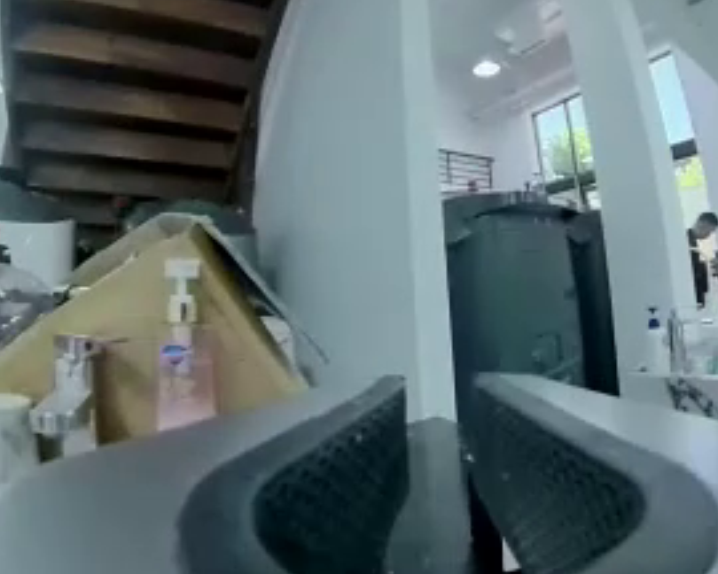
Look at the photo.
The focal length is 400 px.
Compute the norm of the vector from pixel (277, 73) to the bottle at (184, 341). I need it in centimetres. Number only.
210.9
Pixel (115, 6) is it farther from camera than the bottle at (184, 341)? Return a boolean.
true
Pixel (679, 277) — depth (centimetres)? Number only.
108.9
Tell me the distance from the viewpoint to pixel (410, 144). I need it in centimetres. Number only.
91.2
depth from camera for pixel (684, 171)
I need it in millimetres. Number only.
4415
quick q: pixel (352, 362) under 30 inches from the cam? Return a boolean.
false
